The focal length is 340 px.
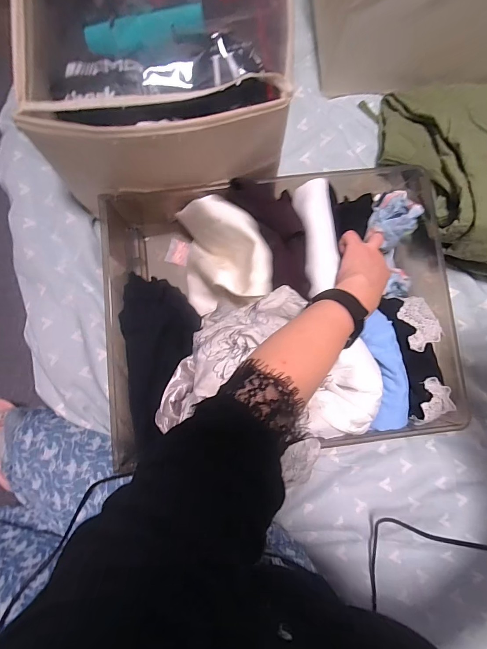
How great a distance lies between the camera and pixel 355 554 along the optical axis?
52.9 centimetres

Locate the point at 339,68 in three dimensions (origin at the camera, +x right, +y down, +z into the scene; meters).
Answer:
(0.162, -0.435, 0.576)

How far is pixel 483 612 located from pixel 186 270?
2.269 feet

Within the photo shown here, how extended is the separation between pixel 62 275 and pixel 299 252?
1.217 ft

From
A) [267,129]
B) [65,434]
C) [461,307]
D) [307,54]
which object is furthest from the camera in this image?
[307,54]

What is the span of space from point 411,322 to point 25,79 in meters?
0.536

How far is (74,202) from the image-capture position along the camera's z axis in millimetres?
529

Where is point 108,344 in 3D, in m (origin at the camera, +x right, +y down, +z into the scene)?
(-0.175, 0.026, 0.440)

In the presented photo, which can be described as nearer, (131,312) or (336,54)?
(131,312)

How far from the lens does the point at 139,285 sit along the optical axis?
1.627ft

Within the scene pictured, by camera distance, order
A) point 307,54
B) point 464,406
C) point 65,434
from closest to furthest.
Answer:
point 464,406
point 65,434
point 307,54

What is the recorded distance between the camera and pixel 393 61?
54.6cm

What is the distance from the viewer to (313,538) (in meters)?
0.539

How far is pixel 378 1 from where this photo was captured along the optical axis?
0.466m

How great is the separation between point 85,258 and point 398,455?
0.589 m

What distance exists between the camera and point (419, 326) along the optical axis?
0.458 m

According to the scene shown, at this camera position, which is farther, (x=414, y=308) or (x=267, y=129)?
(x=414, y=308)

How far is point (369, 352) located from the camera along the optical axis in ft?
1.496

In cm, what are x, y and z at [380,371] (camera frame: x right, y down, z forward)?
(18.2, 6.3, 45.3)

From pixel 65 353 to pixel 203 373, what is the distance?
246 mm

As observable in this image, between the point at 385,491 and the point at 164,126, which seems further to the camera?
the point at 385,491

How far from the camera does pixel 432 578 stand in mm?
515

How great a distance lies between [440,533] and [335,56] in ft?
2.522
